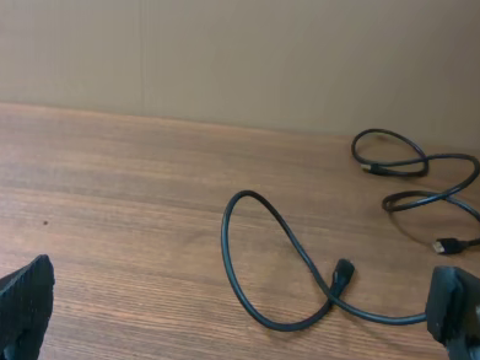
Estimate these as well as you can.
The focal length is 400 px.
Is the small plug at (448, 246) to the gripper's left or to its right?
Right.
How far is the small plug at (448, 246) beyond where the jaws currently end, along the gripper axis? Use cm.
24.1 centimeters.
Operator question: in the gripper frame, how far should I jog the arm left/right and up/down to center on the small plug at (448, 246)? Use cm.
Right by 19.8 centimeters and down by 18.7 centimeters.
